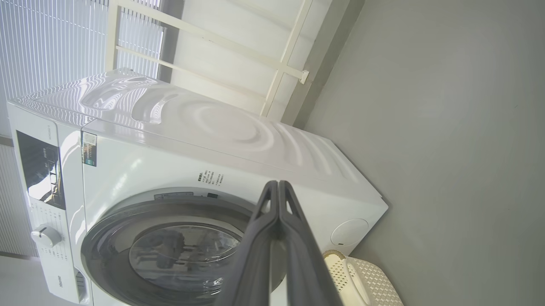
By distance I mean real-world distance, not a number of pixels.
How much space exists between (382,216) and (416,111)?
0.31 meters

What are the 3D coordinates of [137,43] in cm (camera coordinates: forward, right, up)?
(113.3, -73.7, 69.9)

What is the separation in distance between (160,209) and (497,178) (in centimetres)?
63.4

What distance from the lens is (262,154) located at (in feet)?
1.73

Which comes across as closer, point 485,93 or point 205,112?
point 485,93

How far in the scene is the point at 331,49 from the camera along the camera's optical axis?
105.3 cm

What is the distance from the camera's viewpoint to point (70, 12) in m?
1.03

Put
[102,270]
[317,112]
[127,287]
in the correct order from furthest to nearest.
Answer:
[317,112] → [127,287] → [102,270]

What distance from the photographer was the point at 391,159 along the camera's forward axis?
23.86 inches

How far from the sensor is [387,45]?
744 mm

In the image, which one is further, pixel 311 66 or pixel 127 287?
pixel 311 66

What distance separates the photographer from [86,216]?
1.410ft

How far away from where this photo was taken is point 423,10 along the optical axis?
24.40 inches

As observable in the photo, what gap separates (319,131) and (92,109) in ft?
2.96

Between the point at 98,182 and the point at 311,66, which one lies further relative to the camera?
the point at 311,66

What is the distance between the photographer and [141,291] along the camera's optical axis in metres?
0.56

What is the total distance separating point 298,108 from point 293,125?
100mm

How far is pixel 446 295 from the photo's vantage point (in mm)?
391

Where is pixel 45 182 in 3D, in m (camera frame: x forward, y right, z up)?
(0.390, -0.439, -0.027)

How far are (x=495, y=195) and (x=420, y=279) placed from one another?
9.10 inches

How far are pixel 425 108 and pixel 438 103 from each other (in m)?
0.04

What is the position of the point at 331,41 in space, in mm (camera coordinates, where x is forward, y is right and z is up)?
(1037, 304, 644)

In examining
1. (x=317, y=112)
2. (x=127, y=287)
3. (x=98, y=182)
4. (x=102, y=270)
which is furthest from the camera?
(x=317, y=112)
